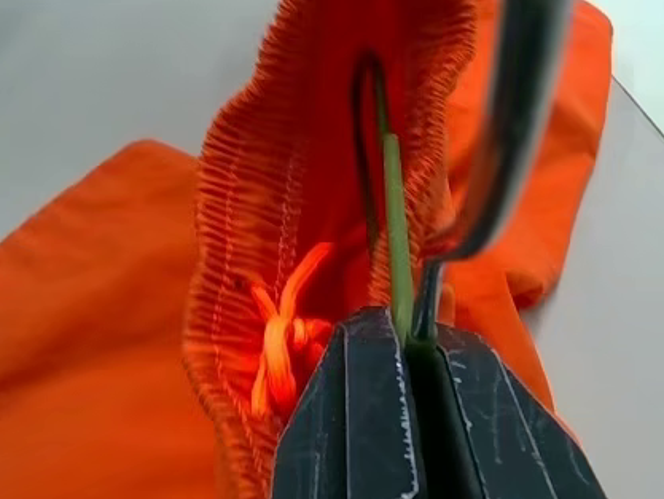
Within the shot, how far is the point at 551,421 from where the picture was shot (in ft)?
0.22

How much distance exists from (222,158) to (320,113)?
0.085 ft

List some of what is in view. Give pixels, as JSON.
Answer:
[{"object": "wire hanger", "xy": [394, 214]}]

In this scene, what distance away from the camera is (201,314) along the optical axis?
14.2 centimetres

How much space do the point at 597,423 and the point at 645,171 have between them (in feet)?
0.54

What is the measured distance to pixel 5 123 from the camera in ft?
0.95

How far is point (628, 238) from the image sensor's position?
0.978 ft

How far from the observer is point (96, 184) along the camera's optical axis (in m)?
0.26

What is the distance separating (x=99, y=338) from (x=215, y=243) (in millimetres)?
89

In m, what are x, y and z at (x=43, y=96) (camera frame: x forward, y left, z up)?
(0.303, 0.134, 0.071)

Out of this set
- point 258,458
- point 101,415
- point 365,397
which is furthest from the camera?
point 101,415

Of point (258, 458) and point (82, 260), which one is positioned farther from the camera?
point (82, 260)

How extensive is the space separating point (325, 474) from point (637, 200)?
0.30 metres

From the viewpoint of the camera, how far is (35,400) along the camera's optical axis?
0.20 metres

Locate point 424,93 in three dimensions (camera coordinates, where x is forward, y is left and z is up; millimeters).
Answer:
(129, -19, 32)

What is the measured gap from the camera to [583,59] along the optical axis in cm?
34.1

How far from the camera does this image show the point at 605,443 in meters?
0.22

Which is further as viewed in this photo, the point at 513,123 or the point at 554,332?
the point at 554,332
